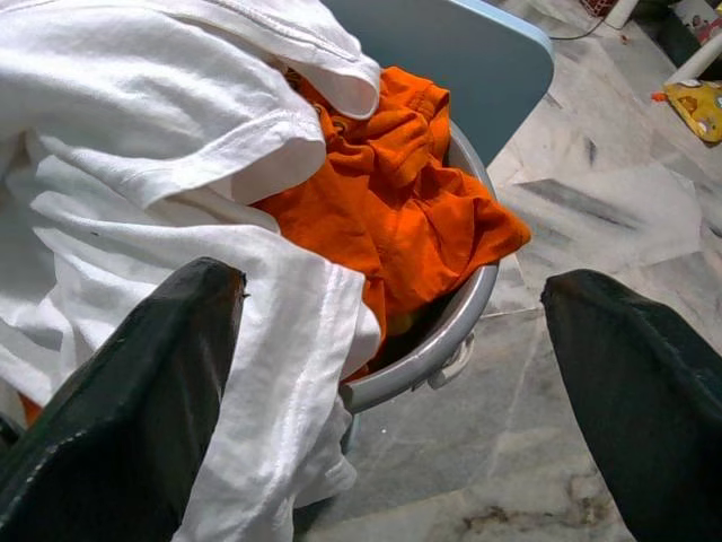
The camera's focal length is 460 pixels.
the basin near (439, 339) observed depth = 27.2 cm.
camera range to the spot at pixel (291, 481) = 18.5 cm.
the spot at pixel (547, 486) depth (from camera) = 79.8 cm.
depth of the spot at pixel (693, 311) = 104.2 cm.
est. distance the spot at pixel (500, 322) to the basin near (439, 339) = 71.7 cm.
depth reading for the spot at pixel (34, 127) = 17.4 cm.
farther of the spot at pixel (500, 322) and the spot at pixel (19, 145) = The spot at pixel (500, 322).
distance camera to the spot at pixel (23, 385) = 17.2 cm.
